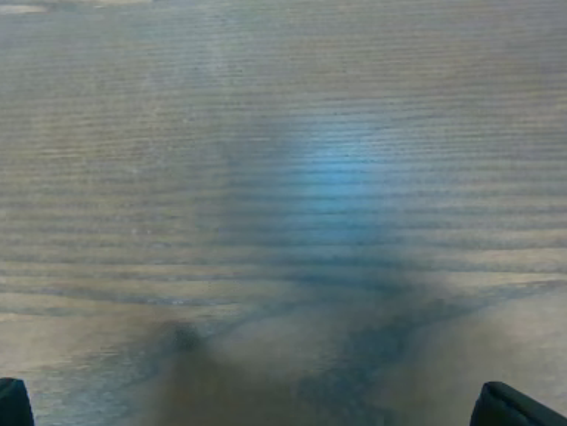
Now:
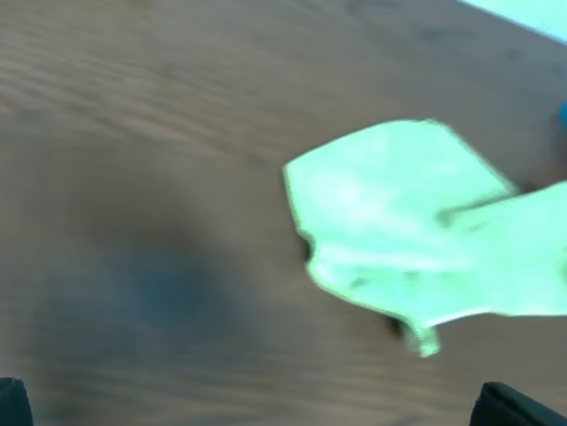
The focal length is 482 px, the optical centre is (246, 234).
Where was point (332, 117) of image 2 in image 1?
out of view
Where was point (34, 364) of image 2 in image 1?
[236, 255]
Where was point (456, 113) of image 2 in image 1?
out of view
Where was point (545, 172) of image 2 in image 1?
out of view
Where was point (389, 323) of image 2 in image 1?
out of view
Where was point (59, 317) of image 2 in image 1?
[253, 197]
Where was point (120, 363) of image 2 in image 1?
[343, 239]
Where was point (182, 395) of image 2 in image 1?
[441, 269]
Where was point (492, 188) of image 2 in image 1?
out of view
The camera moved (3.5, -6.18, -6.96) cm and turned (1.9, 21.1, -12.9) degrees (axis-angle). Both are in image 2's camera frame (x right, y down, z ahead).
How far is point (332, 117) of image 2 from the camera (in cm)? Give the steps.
Match in image 1: out of view, so can't triangulate
Depth ≈ 42.2 cm
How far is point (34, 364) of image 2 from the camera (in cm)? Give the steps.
Match in image 1: (236, 255)
Lens distortion: small
With the camera's turn undone = (236, 255) rotated by (-1.9, -21.1, 12.9) degrees = (43, 249)
Shift in y = 249 - 364 = -115 px
Pixels from centre = 249 - 234 = 15 px
Depth = (focal length × move down - pixels from centre × move ahead) / shift = (482 × (-6.18) - 15 × (-6.96)) / (-115) = (-2978.76 - (-104.4)) / (-115) = -2874.36 / (-115) = 25.0 cm
